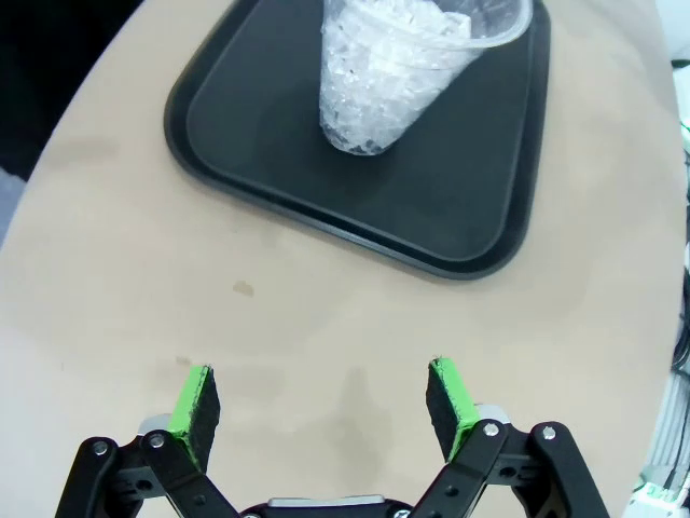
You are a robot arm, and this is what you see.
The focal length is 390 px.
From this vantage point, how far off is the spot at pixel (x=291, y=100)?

Around 25.3 centimetres

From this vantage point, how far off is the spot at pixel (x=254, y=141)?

Around 24.6 centimetres

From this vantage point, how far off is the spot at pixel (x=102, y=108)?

Around 23.6 centimetres

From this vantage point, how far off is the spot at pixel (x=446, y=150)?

Around 26.5 centimetres

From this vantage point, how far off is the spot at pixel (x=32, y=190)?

Around 22.1 centimetres

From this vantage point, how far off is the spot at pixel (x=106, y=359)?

Around 21.7 centimetres

